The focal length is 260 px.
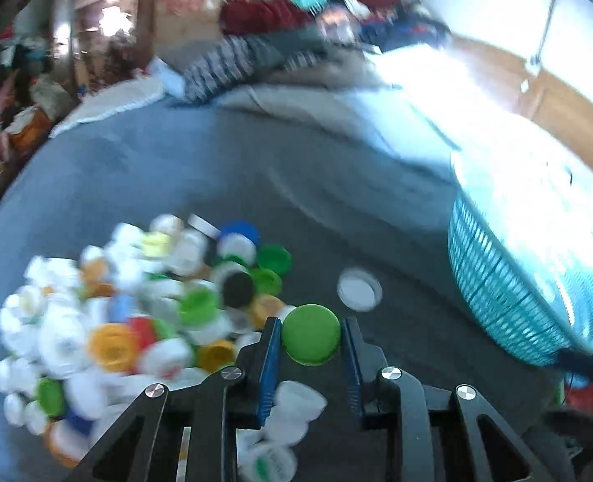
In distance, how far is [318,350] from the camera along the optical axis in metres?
0.11

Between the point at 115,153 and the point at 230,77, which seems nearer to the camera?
the point at 115,153

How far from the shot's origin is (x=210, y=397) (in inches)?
2.50

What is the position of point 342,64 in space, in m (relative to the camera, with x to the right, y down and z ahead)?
(0.140, -0.580, 0.679)

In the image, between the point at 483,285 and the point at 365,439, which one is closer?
the point at 365,439

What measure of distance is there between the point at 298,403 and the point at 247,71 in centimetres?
69.5

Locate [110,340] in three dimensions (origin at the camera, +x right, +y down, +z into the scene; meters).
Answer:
(-0.108, 0.054, 0.109)

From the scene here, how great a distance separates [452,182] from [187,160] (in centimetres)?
52.2

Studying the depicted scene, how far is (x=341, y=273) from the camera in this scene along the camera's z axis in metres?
0.25

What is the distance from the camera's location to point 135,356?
111 mm

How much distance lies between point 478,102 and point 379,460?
1.24 metres

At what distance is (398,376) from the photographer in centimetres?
7.0

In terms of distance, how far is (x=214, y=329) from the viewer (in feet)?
0.53

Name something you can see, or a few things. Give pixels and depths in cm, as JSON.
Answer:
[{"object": "turquoise basket", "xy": [516, 296], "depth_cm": 15.2}, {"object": "green bottle cap", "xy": [312, 344], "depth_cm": 10.9}]

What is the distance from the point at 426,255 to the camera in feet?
0.94

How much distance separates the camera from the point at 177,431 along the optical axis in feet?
0.19

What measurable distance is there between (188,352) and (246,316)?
0.06 meters

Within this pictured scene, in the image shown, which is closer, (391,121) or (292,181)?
(292,181)
